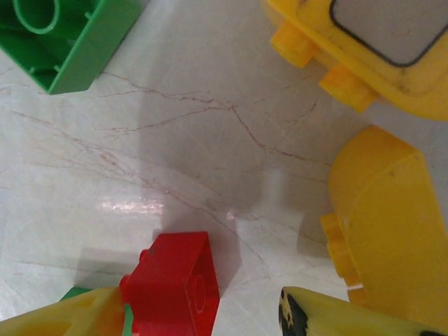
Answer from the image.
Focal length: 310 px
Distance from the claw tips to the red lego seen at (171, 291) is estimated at 1.2 centimetres.
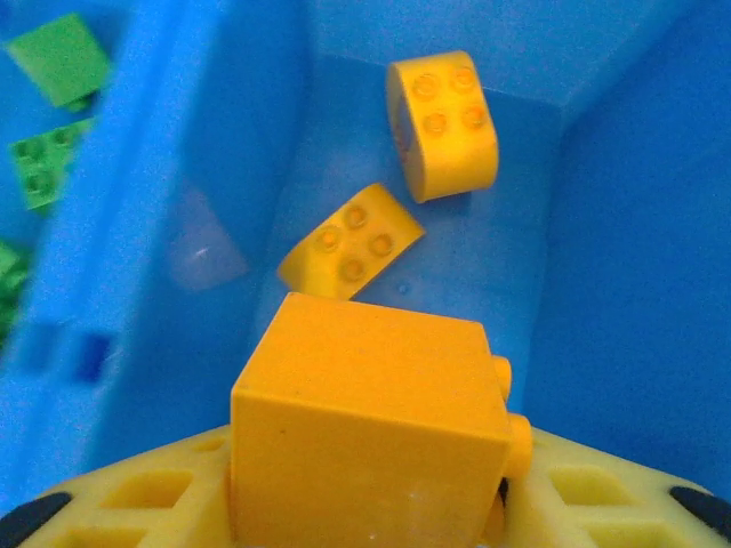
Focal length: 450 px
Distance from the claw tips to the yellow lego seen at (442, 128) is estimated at 12.8 centimetres.
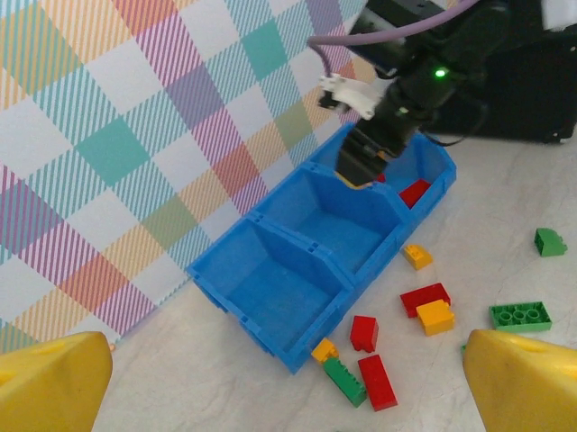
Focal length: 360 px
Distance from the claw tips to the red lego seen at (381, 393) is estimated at 42.6 centimetres.
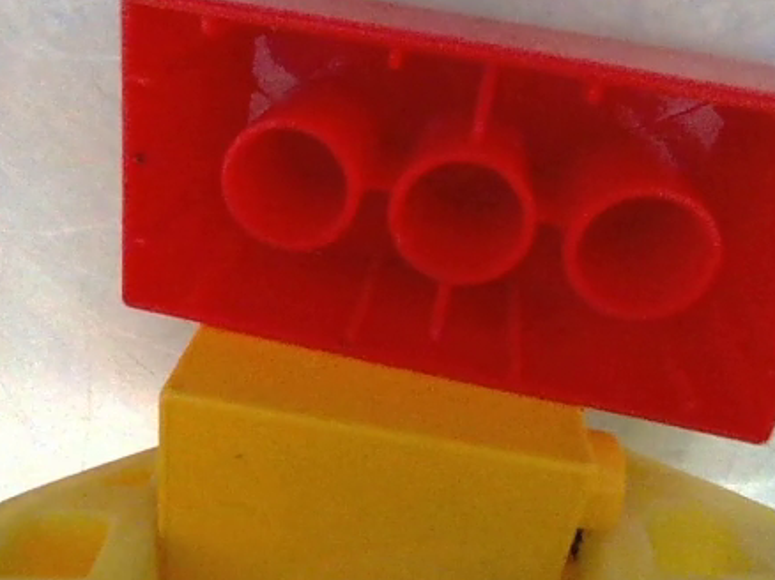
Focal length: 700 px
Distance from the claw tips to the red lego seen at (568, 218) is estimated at 5.3 centimetres.
